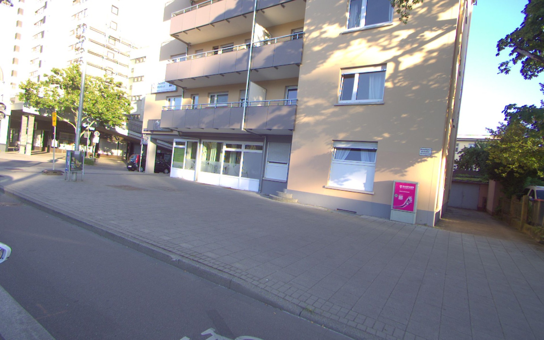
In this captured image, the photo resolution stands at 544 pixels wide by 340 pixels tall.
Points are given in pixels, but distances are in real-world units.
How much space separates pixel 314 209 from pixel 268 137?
5452 mm

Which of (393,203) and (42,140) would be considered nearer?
(393,203)

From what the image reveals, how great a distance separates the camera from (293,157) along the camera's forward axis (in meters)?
12.1

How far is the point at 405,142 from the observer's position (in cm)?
964

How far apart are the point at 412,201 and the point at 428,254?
347 cm

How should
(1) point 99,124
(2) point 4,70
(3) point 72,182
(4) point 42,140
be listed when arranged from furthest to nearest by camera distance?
(2) point 4,70, (4) point 42,140, (1) point 99,124, (3) point 72,182

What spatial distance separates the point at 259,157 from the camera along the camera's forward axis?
49.6 feet

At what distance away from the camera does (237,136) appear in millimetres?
15779

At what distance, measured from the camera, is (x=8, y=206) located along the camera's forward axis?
6740 mm

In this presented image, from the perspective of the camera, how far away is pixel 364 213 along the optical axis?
33.8 ft

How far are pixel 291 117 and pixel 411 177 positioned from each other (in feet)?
17.2

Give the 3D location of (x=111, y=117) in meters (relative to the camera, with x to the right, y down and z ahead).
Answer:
(-17.00, -6.06, 29.42)

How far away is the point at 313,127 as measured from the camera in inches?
456

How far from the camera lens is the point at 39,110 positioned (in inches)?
1181

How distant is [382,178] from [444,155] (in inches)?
83.4

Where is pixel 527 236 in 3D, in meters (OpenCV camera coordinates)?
(8.68, 1.94, 9.52)

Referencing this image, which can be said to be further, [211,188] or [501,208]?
[501,208]

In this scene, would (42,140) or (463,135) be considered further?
(463,135)

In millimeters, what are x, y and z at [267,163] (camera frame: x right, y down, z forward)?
(-319, -716, 14676)

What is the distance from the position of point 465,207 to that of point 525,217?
618 inches

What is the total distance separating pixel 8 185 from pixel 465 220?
18479 millimetres

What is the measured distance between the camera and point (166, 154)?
52.1m

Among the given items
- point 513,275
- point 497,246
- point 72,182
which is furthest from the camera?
point 72,182
